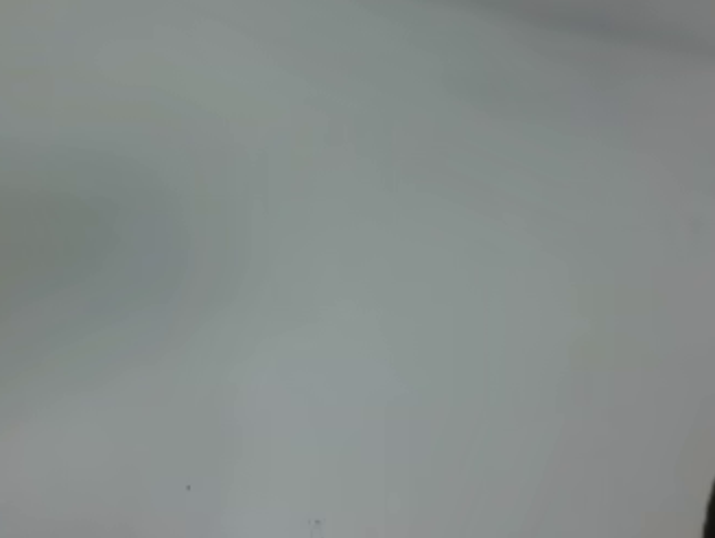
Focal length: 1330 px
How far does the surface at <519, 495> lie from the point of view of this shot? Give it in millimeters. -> Roughly 405 mm.
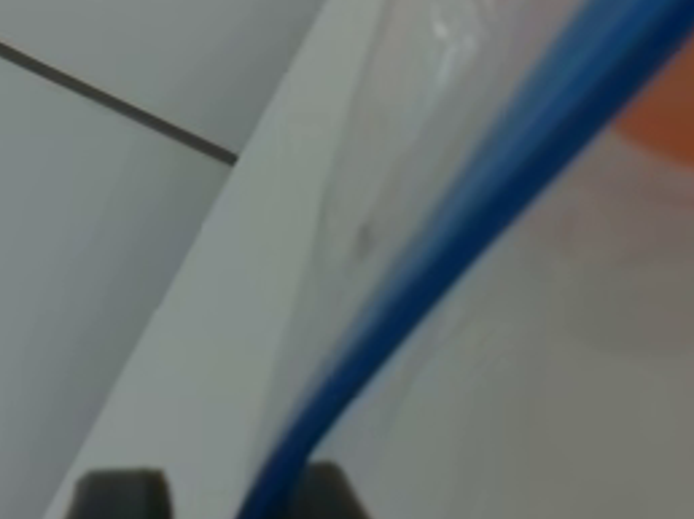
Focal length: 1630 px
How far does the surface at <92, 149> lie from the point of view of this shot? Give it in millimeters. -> Roughly 419 mm.
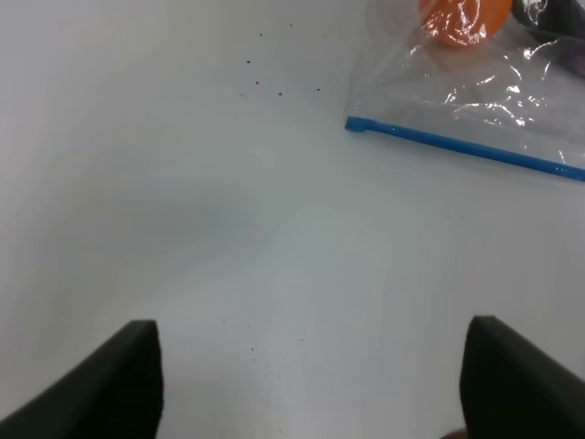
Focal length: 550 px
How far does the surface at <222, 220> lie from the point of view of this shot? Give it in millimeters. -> Roughly 419 mm.
